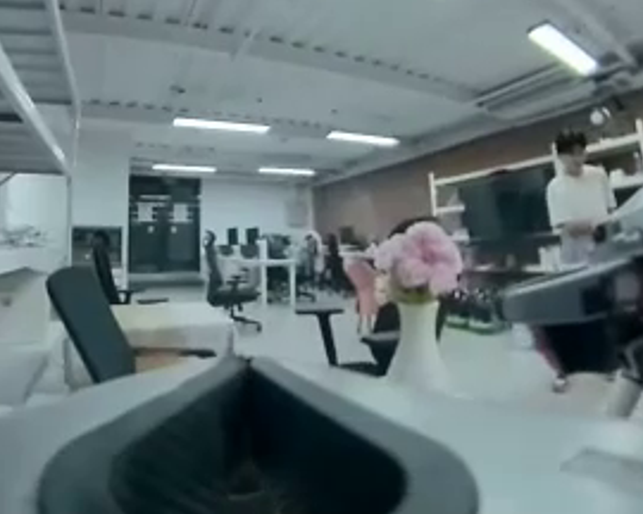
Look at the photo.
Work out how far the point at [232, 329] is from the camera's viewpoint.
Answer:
179.4 cm
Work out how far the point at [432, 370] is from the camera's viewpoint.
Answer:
53.8 cm
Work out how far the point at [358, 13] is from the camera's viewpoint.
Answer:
259.7 cm
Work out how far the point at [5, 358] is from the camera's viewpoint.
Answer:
97.4 cm
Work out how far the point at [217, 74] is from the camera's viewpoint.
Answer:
340.0 cm
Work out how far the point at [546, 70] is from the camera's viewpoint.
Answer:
368.9 cm
